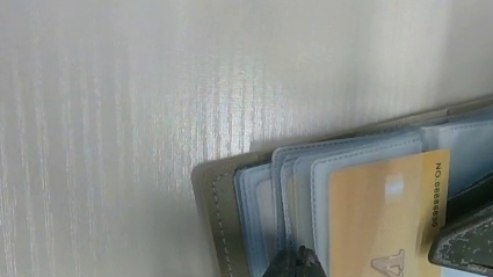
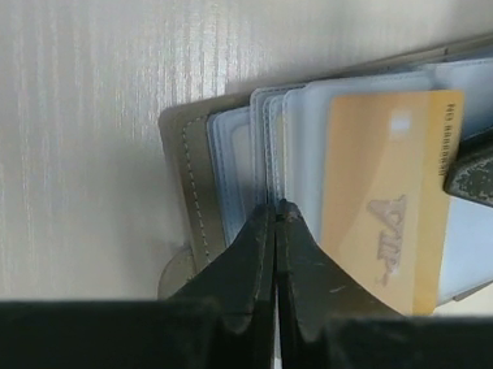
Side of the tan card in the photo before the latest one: right.
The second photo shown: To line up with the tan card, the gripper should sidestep right.
